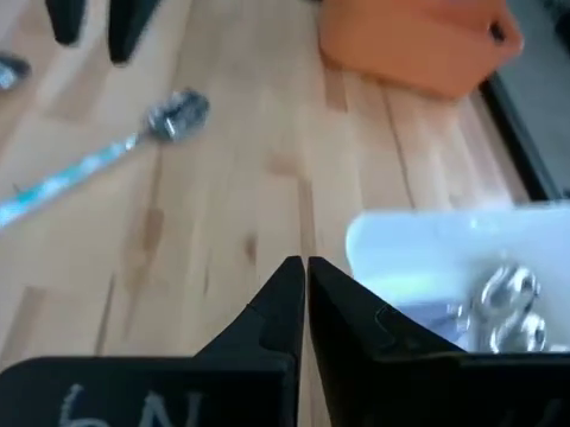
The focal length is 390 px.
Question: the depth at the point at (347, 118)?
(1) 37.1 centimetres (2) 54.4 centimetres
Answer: (1) 37.1 centimetres

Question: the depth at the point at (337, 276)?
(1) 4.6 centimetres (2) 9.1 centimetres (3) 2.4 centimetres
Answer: (2) 9.1 centimetres

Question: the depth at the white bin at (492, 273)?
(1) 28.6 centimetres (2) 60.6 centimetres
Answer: (1) 28.6 centimetres

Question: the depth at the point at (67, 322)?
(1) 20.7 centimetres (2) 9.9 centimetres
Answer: (1) 20.7 centimetres

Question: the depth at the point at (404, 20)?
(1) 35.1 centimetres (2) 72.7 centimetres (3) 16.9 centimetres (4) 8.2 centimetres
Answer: (1) 35.1 centimetres

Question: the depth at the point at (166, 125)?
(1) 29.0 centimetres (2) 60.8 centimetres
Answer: (1) 29.0 centimetres

